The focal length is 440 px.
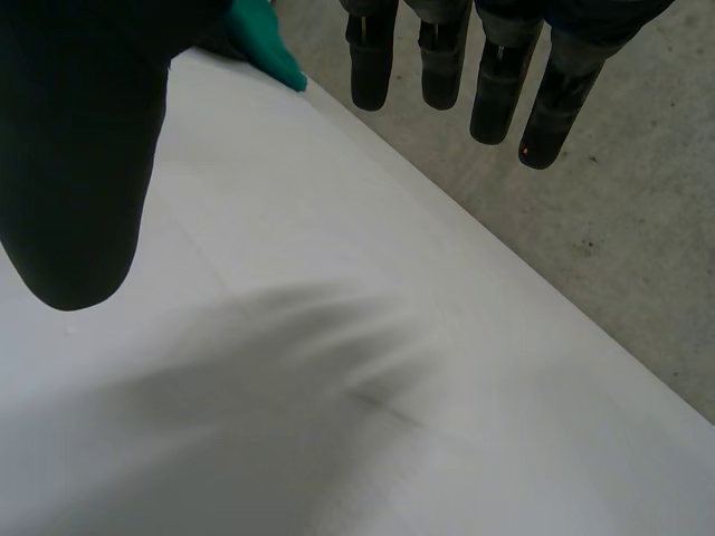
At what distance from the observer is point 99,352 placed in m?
0.15

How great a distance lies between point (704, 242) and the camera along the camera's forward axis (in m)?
0.54

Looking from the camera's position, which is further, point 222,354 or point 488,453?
point 488,453

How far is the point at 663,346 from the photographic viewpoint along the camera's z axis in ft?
1.87

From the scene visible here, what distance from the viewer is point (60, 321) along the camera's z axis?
15.6 cm

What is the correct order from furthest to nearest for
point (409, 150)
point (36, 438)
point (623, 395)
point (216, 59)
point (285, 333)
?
point (409, 150) > point (216, 59) > point (623, 395) > point (285, 333) > point (36, 438)

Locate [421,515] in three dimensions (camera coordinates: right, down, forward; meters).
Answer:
(0.028, 0.102, 0.177)

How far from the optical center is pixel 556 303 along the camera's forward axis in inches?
22.54

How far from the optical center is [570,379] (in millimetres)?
384

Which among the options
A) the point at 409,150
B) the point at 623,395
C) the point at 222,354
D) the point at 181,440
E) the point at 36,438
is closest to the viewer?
the point at 36,438

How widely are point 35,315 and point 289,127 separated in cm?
38.7

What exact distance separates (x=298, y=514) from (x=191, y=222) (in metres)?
0.16

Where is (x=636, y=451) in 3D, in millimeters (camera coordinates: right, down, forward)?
(222, 147, 342)

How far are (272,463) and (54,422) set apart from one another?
0.232 feet

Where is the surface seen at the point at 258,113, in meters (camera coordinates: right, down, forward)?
(-0.102, -0.163, 0.472)

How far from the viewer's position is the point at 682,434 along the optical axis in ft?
1.44

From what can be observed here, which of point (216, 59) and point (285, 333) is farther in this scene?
point (216, 59)

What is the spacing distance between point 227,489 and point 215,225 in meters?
0.16

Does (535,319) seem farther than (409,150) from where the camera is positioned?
No

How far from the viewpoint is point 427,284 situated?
366 mm

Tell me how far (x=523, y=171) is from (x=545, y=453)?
48.8 cm

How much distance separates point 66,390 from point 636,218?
64.8 cm

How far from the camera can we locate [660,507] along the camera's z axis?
0.29 meters
